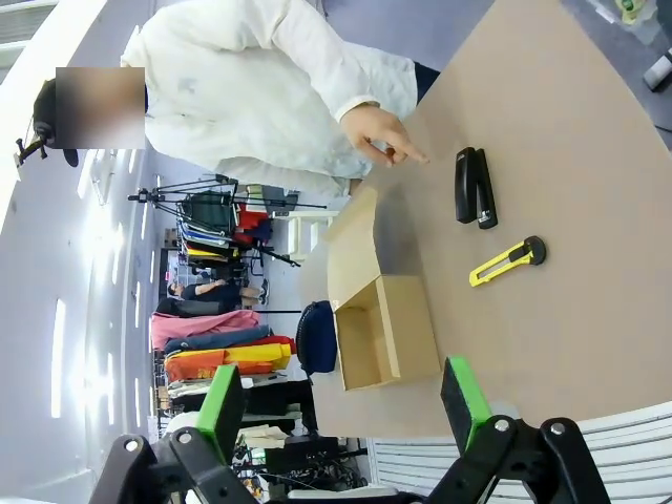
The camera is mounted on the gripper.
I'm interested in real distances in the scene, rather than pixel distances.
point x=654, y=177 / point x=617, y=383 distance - 0.2 metres
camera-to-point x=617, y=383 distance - 0.3 metres
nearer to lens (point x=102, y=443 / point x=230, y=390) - point x=230, y=390
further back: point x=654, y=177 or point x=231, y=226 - point x=231, y=226
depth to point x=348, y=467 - 3.0 metres
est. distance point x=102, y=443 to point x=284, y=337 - 3.7 metres
